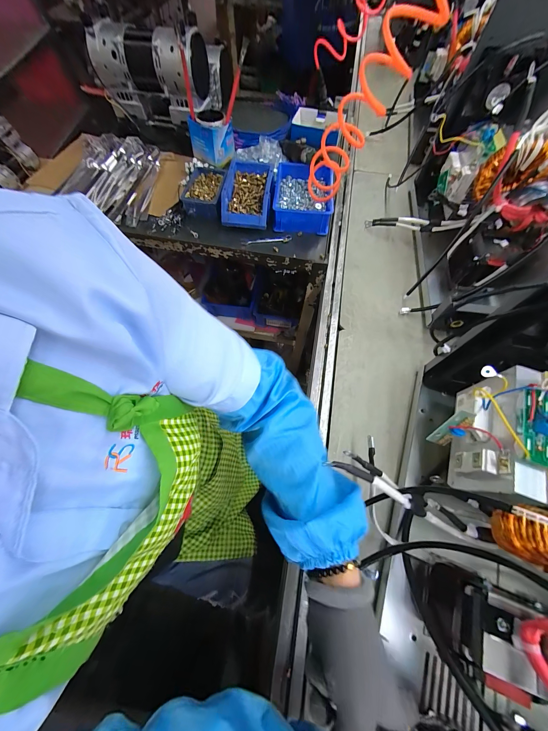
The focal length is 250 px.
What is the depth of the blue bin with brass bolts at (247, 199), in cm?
67.4
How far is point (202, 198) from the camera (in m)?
0.667
